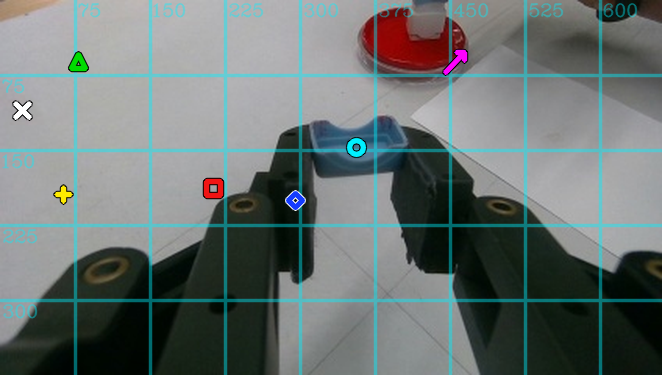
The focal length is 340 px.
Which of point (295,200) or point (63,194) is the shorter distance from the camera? point (295,200)
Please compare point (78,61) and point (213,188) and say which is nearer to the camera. point (213,188)
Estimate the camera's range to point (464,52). 244 millimetres
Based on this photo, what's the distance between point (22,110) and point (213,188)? 159 millimetres
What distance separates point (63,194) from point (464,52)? 274 millimetres
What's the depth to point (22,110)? 231 millimetres
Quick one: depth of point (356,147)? 86 millimetres
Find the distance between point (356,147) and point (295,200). 22 millimetres
